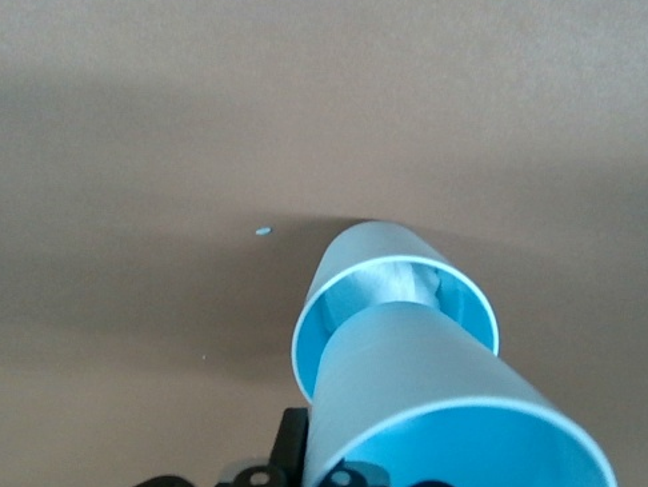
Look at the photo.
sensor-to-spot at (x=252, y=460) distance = 29.6 cm.
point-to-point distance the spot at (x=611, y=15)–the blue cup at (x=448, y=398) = 20.3 cm.
